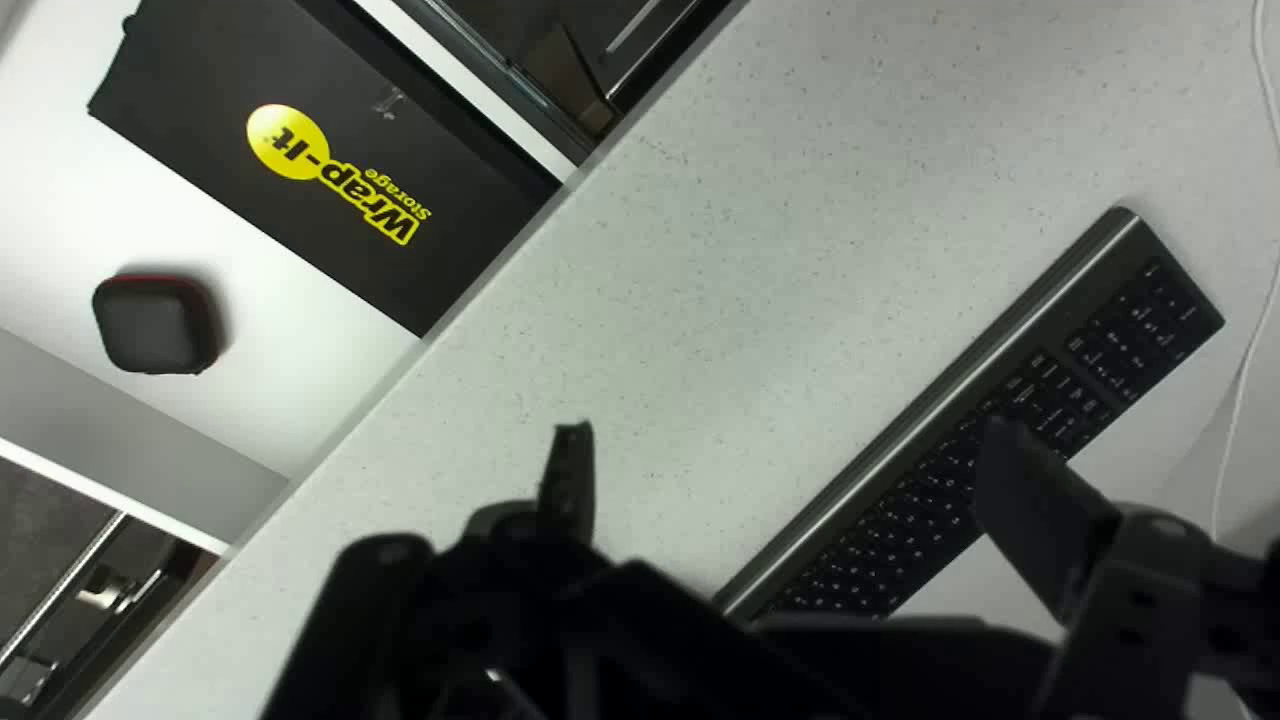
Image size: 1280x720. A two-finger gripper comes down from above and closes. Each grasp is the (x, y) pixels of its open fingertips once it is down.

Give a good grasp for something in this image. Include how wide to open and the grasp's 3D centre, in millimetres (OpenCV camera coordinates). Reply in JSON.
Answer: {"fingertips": [[87, 305], [220, 294]], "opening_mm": 90, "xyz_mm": [-350, -44, 525]}

